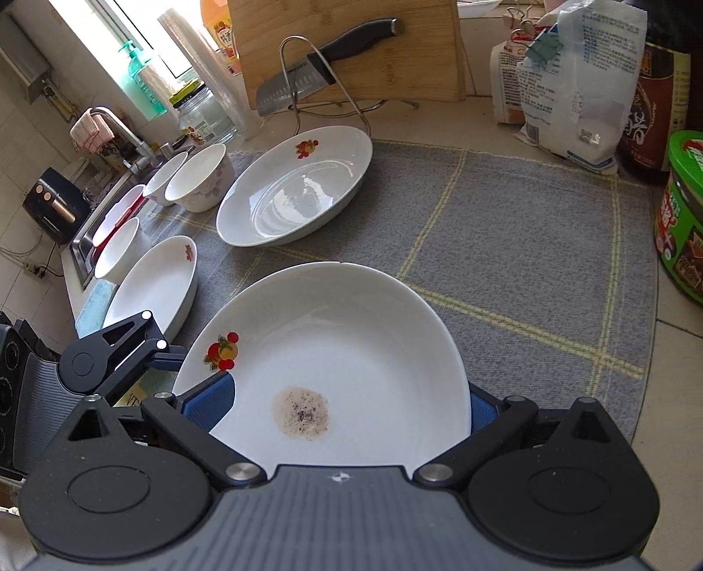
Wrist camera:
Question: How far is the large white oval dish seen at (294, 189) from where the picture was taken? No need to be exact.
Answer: The large white oval dish seen at (294, 189) has a depth from the camera of 34 centimetres.

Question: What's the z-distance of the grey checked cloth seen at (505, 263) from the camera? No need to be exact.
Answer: Measured from the camera, the grey checked cloth seen at (505, 263) is 20 centimetres away.

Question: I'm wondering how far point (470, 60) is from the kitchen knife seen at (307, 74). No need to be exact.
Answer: The distance separating the kitchen knife seen at (307, 74) and point (470, 60) is roughly 20 centimetres.

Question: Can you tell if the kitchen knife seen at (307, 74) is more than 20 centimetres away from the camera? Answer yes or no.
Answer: Yes.

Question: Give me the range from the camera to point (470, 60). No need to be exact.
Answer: From the look of it, point (470, 60) is 28 centimetres from the camera.

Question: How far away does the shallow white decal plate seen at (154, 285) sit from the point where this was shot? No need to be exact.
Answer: From where the picture was taken, the shallow white decal plate seen at (154, 285) is about 37 centimetres away.

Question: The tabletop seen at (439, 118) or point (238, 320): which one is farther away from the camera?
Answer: Measured from the camera, the farther of the tabletop seen at (439, 118) and point (238, 320) is the tabletop seen at (439, 118).

